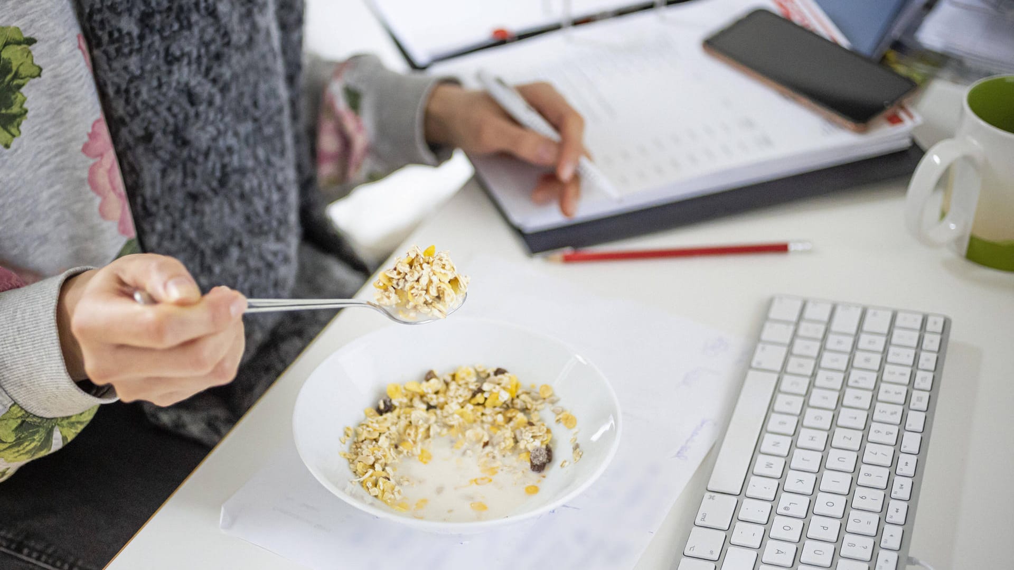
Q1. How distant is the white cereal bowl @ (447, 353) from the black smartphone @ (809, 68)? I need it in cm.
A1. 39.2

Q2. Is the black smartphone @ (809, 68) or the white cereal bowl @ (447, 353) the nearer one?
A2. white cereal bowl

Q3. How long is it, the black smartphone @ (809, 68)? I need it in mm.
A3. 146

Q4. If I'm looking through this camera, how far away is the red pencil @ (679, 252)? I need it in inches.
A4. 31.5

